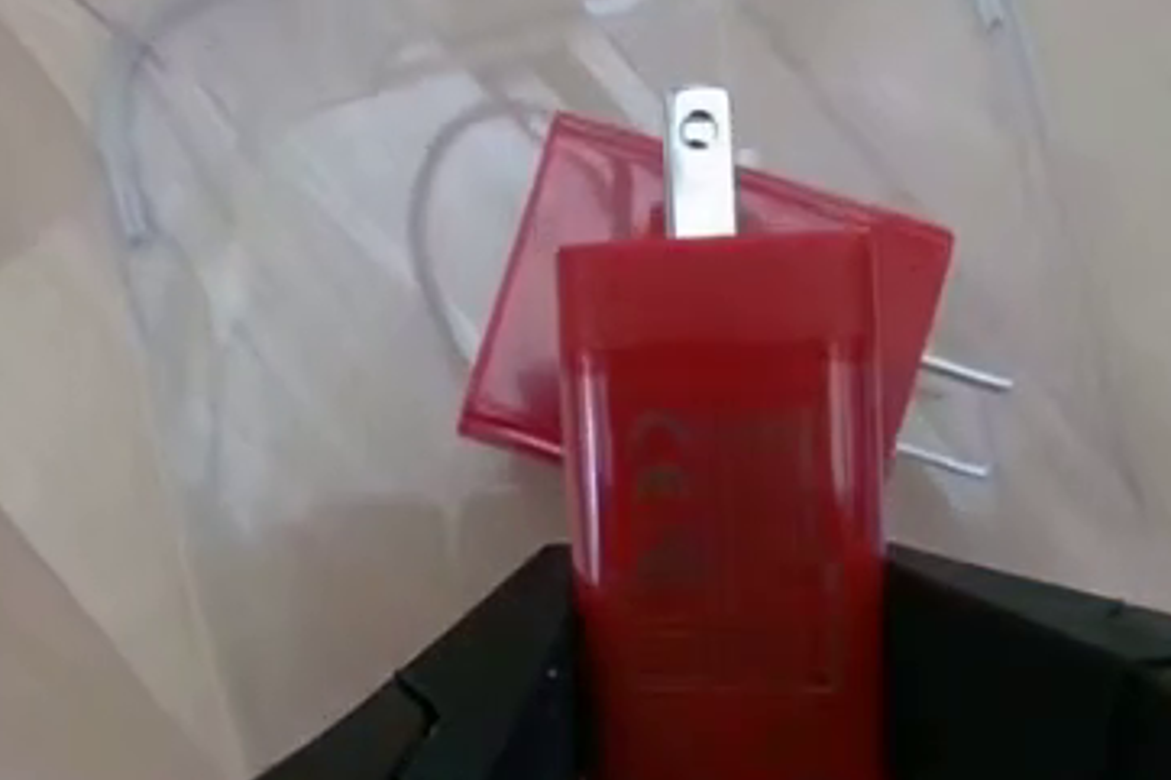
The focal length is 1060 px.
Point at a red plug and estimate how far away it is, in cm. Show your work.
Position in the image: (719, 344)
Endpoints: (570, 494), (880, 479)
Apparent size = sqrt((880 - 570)**2 + (494 - 479)**2) = 310 px
Physical size ~ 2.7 cm
Distance = focal length * physical size / apparent size = 1060 * 2.7 / 310 = 9.2 cm
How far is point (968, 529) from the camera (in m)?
0.168
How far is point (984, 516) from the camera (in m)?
0.168
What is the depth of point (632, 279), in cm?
9.2
